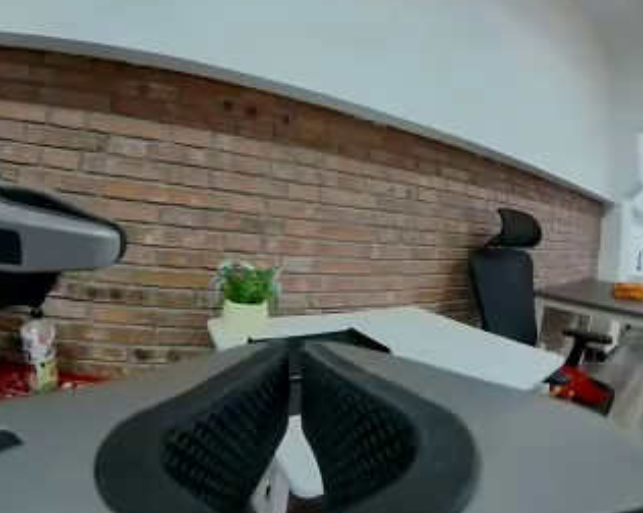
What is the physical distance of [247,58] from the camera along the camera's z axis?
0.706m

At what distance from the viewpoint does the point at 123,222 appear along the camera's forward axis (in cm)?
76.2

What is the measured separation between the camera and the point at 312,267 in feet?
3.495

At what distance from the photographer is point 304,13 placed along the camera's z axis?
2.479 feet

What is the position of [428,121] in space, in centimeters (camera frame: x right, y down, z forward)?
(40.7, -48.7, 103.8)

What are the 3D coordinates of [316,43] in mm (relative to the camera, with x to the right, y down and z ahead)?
(-6, -644, 791)

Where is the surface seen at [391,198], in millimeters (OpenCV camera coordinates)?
(279, -222, 1184)

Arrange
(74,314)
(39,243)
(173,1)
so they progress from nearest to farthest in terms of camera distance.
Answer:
(39,243)
(173,1)
(74,314)

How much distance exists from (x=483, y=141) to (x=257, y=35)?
103.6 centimetres

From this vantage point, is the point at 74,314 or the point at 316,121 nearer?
the point at 74,314

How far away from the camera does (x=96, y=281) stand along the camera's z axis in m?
0.754

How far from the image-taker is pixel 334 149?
3.388 ft

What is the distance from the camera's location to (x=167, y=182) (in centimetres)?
80.0

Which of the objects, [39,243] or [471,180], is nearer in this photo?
[39,243]

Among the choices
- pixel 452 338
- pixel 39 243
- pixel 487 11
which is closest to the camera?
pixel 39 243

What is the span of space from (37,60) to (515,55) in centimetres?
212.5

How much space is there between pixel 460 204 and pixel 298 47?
3.379 feet

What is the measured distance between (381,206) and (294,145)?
0.419 metres

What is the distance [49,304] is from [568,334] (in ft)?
7.096

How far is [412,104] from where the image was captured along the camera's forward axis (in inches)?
39.03

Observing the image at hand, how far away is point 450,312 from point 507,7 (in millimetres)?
1731

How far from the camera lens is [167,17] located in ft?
1.923

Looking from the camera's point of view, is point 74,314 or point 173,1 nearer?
point 173,1
